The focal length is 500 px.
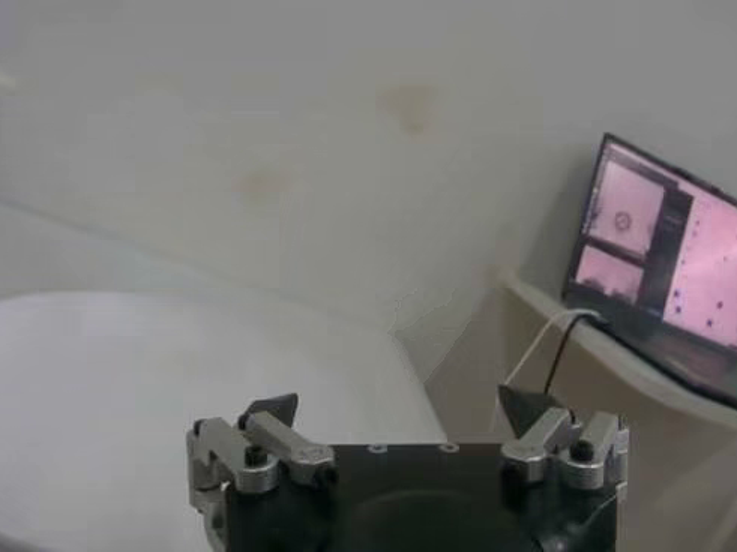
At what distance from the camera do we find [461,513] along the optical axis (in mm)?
130

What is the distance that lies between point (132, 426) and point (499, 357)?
61.3 cm

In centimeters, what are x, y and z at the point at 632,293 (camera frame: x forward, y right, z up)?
(71.8, 39.0, -2.6)

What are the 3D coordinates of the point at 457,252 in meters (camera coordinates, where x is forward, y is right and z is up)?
(0.764, 0.137, 0.036)

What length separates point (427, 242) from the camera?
2.465ft

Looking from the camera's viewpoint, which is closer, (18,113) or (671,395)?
(671,395)

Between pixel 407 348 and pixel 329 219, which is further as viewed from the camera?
pixel 407 348

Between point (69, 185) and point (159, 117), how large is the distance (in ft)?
0.484

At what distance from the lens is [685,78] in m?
0.739

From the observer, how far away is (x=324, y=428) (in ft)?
1.368

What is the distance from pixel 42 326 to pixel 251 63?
414 millimetres

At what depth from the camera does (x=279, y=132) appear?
0.673 m

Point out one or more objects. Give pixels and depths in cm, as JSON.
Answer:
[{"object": "plate", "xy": [90, 390], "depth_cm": 37.1}]

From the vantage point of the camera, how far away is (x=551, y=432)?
0.164 meters

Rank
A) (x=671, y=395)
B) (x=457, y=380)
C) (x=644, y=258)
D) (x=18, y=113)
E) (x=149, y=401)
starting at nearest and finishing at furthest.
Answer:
(x=149, y=401), (x=671, y=395), (x=18, y=113), (x=644, y=258), (x=457, y=380)

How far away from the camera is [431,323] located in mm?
791

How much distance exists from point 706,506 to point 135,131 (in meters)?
1.218

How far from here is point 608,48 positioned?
0.709m
